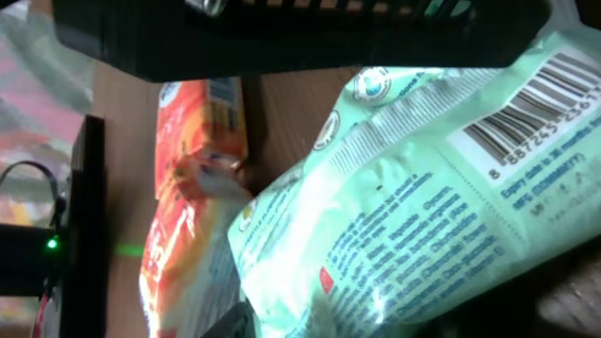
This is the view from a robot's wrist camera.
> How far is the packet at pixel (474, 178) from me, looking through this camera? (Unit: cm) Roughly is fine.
Somewhere near 7cm.
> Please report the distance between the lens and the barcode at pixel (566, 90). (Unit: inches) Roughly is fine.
3in.
